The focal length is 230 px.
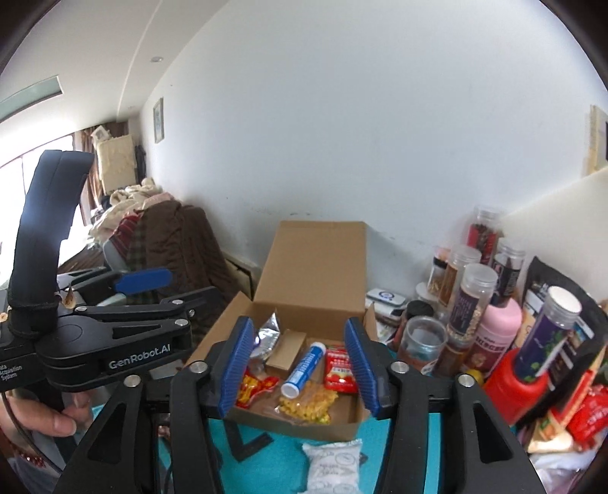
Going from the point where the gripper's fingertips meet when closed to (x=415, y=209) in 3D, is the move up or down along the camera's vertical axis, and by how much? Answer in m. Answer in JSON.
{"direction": "up", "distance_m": 0.148}

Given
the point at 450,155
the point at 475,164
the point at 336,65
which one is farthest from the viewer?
the point at 336,65

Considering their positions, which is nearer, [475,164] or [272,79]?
[475,164]

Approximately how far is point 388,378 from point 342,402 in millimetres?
336

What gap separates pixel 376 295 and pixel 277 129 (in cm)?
58.4

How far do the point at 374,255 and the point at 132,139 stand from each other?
3.033 metres

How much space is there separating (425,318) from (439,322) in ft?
0.094

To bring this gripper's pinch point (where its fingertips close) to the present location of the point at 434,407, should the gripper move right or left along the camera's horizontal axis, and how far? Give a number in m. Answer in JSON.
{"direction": "right", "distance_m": 0.051}

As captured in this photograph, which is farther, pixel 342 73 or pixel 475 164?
pixel 342 73

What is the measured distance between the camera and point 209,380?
75 mm

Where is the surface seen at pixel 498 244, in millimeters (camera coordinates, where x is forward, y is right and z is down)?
(288, 337, -24)

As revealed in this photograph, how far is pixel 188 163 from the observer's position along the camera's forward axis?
1.235 m

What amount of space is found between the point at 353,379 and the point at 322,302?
0.540 ft

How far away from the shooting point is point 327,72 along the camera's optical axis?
0.469 metres

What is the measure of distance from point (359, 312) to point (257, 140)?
667 mm

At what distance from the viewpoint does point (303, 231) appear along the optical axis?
0.590 metres

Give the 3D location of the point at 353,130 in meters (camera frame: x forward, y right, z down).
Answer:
(0.499, 0.132, -0.315)

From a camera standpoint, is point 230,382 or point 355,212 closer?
point 230,382

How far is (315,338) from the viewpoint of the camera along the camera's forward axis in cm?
48.9

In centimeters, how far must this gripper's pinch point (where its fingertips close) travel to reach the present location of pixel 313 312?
34.0

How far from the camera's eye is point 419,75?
0.329 m

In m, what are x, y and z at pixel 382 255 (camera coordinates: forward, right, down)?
(0.574, 0.212, -0.008)

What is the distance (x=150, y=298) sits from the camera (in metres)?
0.719

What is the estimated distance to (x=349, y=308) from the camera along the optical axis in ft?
1.456

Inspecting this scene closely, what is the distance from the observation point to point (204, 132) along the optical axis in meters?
0.990

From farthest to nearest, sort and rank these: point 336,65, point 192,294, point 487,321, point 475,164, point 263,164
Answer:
point 263,164 → point 336,65 → point 475,164 → point 487,321 → point 192,294

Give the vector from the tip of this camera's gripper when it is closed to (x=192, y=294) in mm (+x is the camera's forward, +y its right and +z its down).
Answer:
(11, -70, -14)
